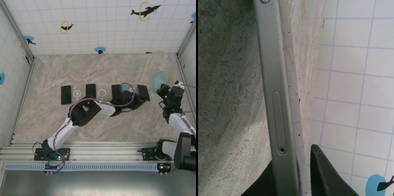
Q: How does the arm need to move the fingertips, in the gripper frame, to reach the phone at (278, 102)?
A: Left 8 mm; up 44 mm; back 17 mm
